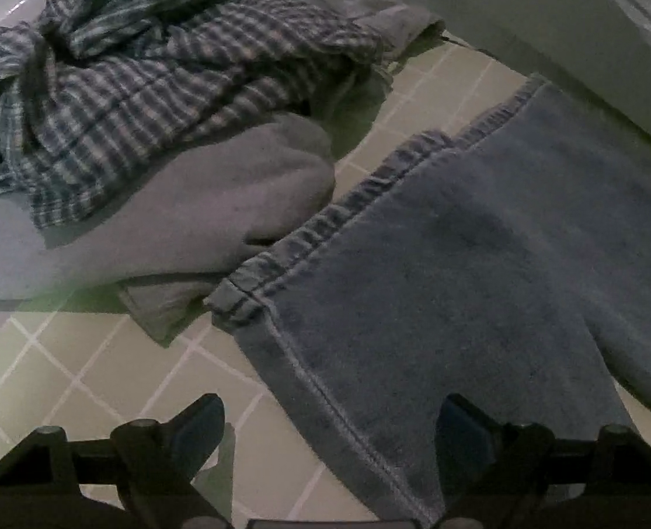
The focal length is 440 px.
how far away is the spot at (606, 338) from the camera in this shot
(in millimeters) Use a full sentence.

In camera coordinates, the spot at (606, 338) has a depth of 194 millimeters.

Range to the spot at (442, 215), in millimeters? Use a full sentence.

The camera is separated from the spot at (442, 215) by 227 millimeters.

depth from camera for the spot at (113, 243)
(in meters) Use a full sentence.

The camera is separated from the spot at (113, 243) by 0.180 meters.

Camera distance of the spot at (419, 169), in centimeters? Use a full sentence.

In camera coordinates, the spot at (419, 169) has a depth of 23.9 centimeters.

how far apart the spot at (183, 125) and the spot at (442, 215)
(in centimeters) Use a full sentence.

Going straight from the spot at (183, 125) to the spot at (442, 215) covers 14.2 centimeters.

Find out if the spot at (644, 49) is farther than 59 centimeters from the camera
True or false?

False

